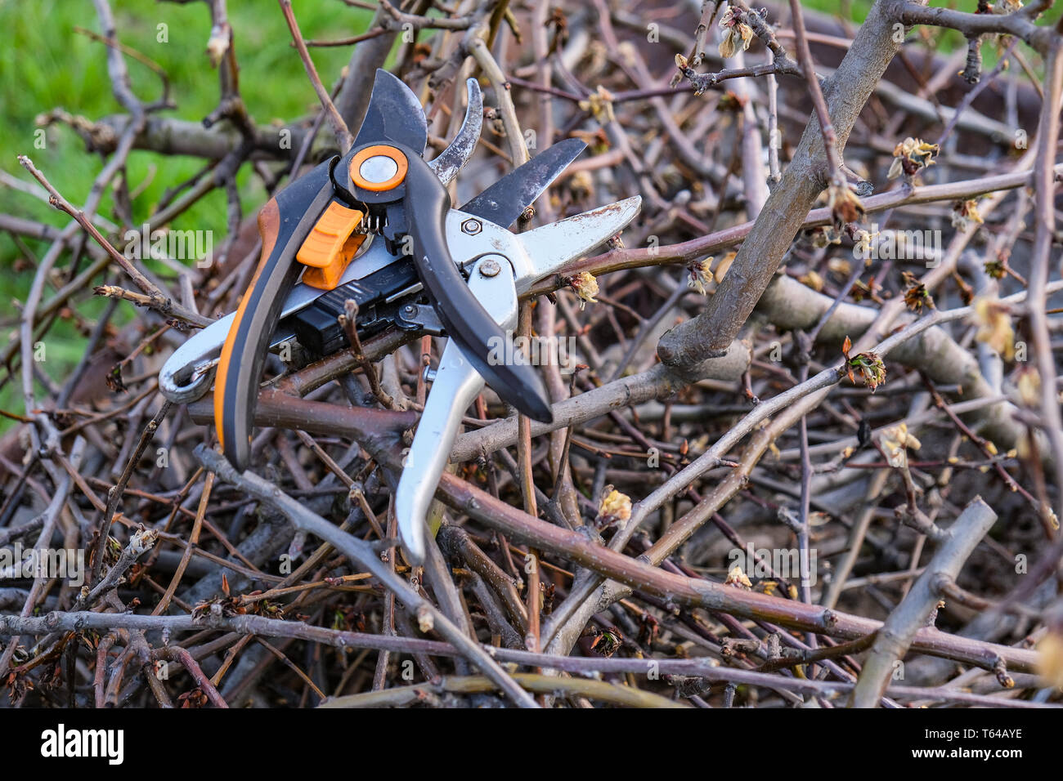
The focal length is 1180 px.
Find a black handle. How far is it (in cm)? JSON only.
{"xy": [265, 308], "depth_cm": 46.4}
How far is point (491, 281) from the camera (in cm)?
48.2
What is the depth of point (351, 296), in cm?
48.4
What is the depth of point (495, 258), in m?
0.49
